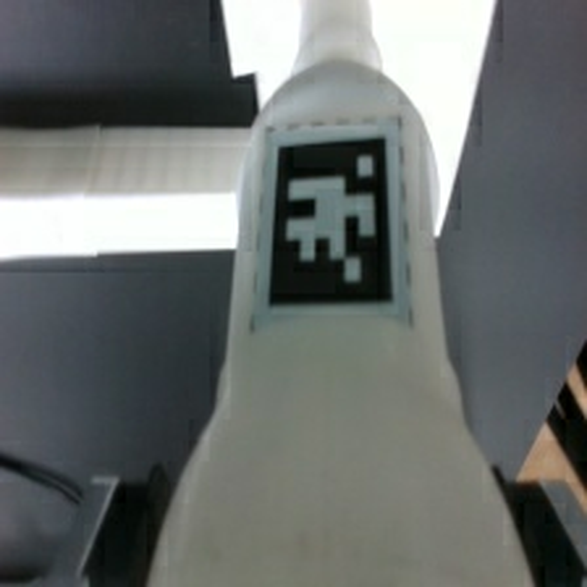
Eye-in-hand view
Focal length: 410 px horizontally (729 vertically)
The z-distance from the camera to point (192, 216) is 7.7 inches.
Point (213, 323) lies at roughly 10.8 inches from the camera.
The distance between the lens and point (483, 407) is 13.6 inches.
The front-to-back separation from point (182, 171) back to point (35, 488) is 5.5 inches.
